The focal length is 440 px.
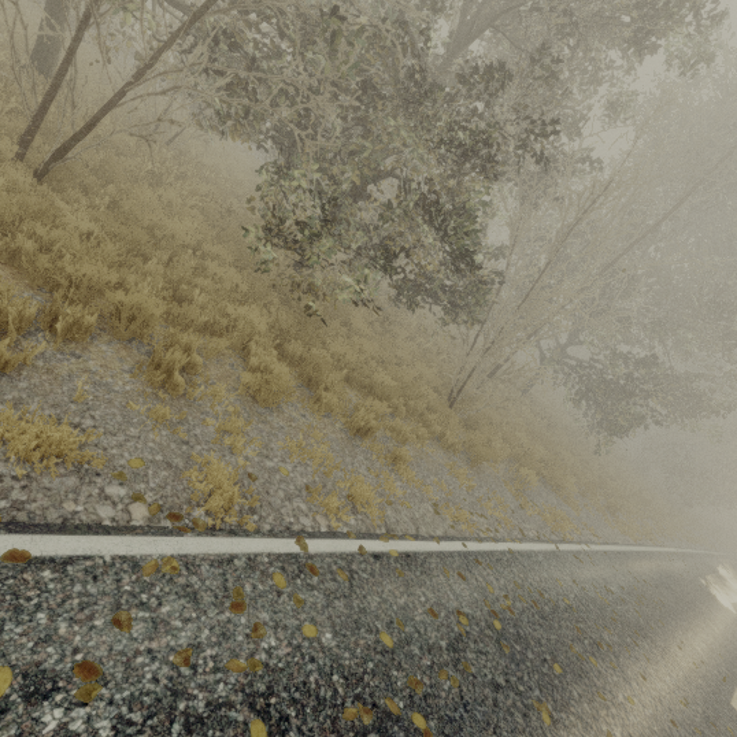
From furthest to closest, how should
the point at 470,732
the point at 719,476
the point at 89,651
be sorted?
1. the point at 719,476
2. the point at 470,732
3. the point at 89,651

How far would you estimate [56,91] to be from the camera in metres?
6.97

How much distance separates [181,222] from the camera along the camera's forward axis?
899 centimetres

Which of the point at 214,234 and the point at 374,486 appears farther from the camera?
the point at 214,234

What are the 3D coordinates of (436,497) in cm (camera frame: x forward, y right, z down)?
(732, 116, 220)

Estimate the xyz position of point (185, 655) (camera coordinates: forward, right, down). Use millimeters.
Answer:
(2881, -1174, 1859)

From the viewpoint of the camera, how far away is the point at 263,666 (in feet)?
10.3

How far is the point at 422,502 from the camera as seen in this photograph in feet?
23.1

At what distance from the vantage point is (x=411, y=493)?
23.1ft

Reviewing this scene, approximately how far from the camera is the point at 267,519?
4.55 m

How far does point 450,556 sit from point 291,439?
2.72 metres

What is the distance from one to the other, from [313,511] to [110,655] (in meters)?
2.62

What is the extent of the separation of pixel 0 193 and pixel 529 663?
8.33 metres

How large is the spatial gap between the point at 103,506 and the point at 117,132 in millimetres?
5461

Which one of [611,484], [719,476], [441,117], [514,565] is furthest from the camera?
[719,476]

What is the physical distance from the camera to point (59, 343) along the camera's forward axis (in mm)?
4689

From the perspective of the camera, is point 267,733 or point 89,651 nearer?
point 89,651

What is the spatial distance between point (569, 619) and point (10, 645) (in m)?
7.00

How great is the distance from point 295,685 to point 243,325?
520 centimetres

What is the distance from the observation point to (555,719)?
458cm

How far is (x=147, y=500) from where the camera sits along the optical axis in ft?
12.6

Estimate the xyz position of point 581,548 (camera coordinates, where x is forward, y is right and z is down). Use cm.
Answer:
(991, 498, 421)

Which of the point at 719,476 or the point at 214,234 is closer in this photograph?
the point at 214,234
